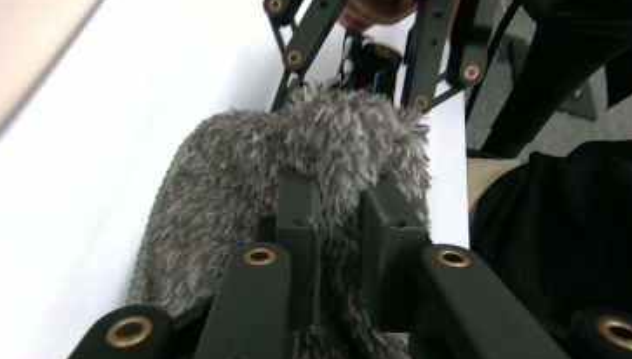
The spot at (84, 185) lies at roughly 8.8 inches from the camera.
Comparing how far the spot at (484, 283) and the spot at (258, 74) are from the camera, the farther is the spot at (258, 74).
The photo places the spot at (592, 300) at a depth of 11.3 inches.
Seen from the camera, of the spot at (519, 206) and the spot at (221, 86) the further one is the spot at (519, 206).
